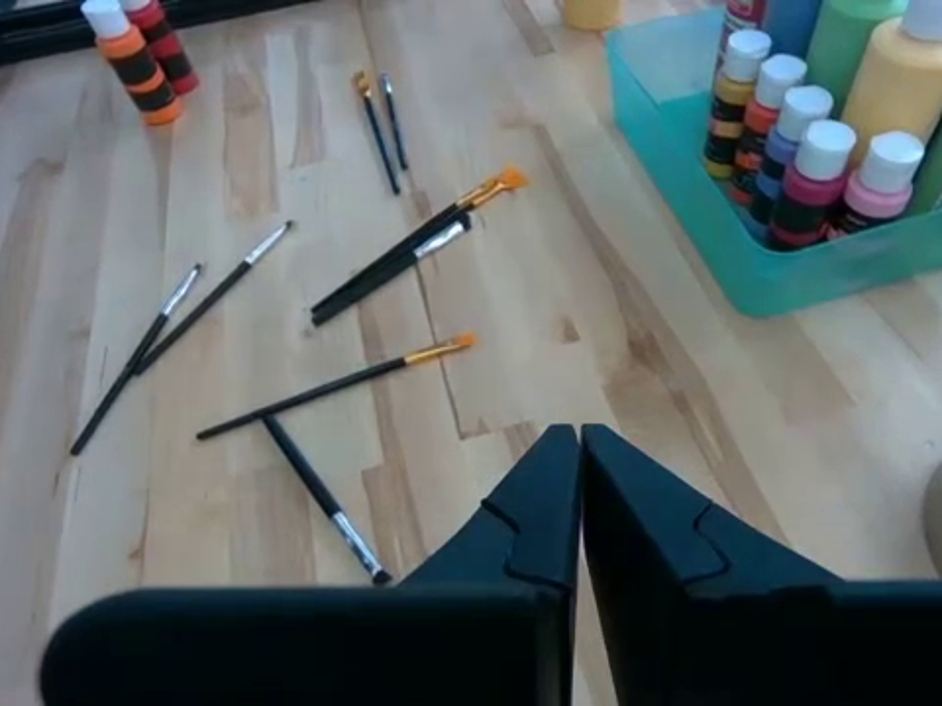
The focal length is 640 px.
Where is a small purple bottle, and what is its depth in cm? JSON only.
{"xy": [805, 100], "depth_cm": 35.9}
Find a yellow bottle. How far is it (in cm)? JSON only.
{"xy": [919, 50], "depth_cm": 31.6}
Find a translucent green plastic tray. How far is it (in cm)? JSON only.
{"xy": [662, 51], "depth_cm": 49.2}
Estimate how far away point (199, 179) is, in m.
0.510
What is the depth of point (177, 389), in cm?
39.0
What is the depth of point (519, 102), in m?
0.541
